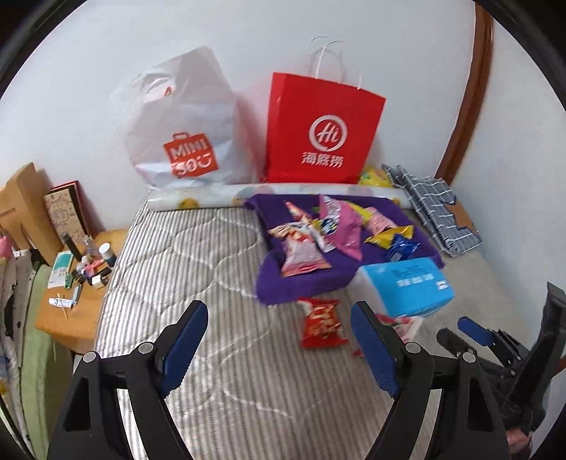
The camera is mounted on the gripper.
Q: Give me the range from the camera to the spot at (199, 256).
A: Depth: 328 millimeters.
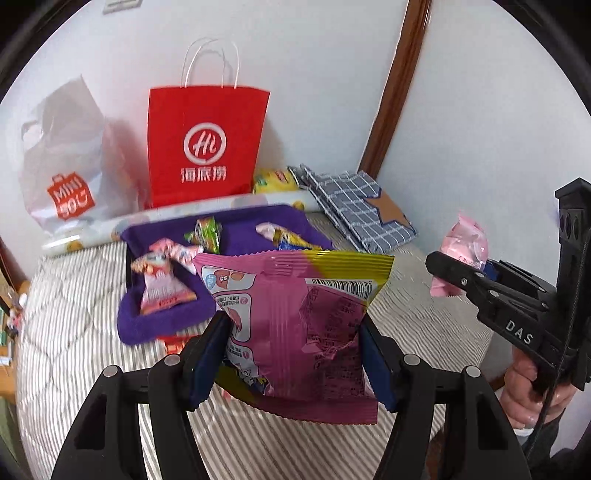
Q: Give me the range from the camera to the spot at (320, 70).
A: Depth: 446 millimeters.
